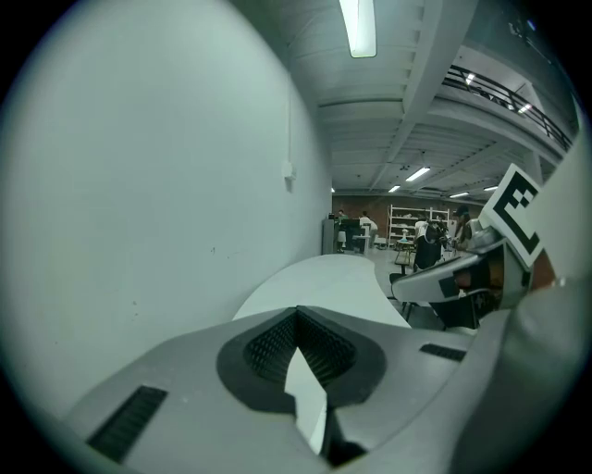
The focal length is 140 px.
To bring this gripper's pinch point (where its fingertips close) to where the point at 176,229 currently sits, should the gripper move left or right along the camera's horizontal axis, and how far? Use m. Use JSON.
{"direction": "left", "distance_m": 0.297}

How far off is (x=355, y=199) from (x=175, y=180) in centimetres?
520.4

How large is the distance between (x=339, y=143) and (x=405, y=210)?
12.421ft

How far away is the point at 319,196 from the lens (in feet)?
5.304

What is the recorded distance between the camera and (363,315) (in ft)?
1.354

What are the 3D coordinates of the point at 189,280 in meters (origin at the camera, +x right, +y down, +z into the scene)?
(-0.283, 0.114, 0.311)

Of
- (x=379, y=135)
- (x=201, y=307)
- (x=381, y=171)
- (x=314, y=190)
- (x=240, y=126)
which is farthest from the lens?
(x=381, y=171)

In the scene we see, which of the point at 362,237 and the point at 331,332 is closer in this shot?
the point at 331,332

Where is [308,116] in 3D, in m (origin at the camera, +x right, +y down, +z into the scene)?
(0.127, -1.179, 1.090)

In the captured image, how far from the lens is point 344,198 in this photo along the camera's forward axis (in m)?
4.782

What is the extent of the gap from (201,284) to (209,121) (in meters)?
0.483

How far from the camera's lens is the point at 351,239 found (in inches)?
160.87

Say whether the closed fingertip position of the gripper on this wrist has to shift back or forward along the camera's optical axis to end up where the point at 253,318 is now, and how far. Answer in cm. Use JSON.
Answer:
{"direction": "back", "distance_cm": 2.6}

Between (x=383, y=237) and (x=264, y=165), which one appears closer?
(x=264, y=165)

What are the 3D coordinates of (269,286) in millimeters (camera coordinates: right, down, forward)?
(-118, 221, 614)

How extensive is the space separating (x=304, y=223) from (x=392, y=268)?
3325mm

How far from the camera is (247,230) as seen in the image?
0.529 metres

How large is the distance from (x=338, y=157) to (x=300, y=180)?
9.136ft

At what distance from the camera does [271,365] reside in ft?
0.220

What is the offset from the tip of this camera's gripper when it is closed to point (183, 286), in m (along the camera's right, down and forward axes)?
(-0.298, 0.072, 0.185)

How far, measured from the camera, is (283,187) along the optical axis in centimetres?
77.6

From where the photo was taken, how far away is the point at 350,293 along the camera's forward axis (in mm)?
561

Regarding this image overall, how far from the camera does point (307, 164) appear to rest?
3.740 feet

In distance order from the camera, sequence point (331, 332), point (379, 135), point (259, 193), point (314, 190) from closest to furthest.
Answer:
point (331, 332) → point (259, 193) → point (314, 190) → point (379, 135)

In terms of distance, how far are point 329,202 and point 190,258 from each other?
2276 mm

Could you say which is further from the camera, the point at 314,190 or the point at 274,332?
the point at 314,190

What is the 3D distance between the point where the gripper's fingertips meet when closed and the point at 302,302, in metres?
0.436
